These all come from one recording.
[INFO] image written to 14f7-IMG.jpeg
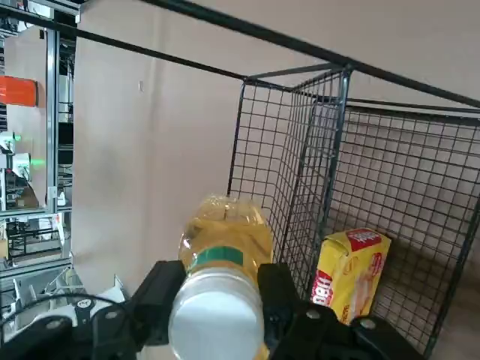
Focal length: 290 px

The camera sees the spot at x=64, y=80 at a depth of one hundred eighty-six centimetres.
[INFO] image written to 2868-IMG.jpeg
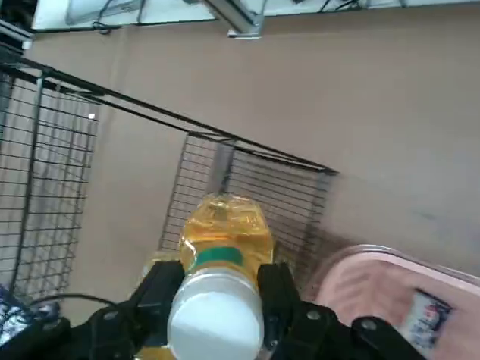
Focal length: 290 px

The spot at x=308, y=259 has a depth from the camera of forty-nine centimetres.
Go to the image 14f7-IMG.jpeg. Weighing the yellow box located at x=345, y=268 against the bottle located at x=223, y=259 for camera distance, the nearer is the bottle.
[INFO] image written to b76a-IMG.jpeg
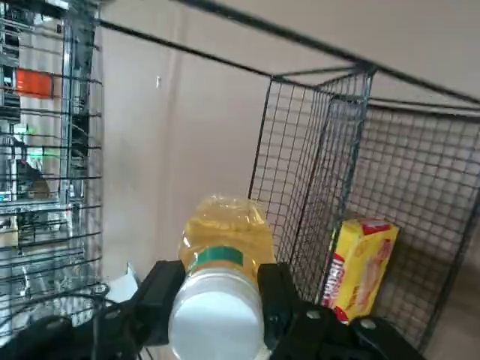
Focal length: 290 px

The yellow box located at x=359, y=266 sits thirty-two centimetres from the camera.
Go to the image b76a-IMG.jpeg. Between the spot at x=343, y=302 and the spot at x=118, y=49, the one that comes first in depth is the spot at x=343, y=302.
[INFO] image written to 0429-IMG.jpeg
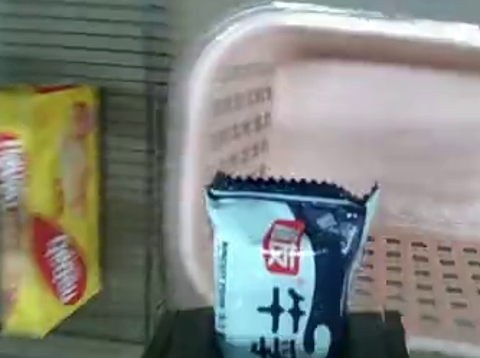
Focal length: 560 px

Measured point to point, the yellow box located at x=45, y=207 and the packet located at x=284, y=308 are thirty-nine centimetres apart.
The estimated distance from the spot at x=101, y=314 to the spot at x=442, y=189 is thirty-five centimetres.
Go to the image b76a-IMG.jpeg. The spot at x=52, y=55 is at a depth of one hundred ninety centimetres.
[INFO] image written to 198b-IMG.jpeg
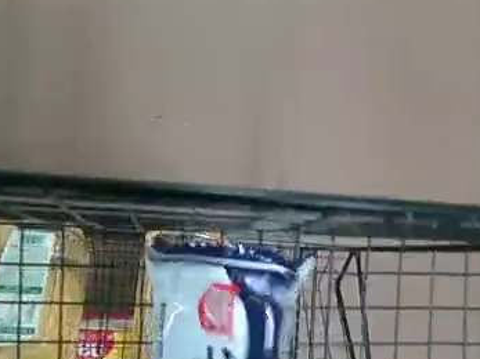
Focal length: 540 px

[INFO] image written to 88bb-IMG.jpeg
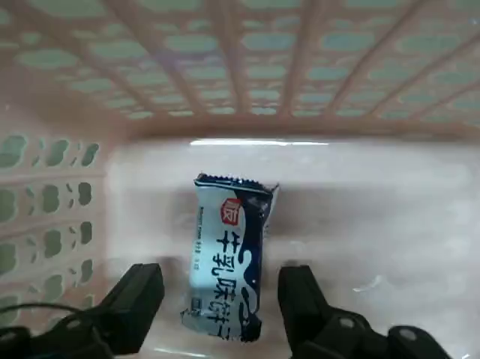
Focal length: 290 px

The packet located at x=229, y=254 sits sixteen centimetres from the camera.
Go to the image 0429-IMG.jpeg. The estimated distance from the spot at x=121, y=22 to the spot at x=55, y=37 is six centimetres.
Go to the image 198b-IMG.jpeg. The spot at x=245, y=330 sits twelve centimetres from the camera.
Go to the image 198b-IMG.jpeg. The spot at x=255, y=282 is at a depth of twelve centimetres.
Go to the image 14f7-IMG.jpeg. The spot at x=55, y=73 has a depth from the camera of one hundred seventy-six centimetres.
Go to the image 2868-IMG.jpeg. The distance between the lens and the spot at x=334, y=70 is fifty centimetres.
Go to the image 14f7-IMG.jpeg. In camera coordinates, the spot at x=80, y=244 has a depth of one hundred thirty-three centimetres.
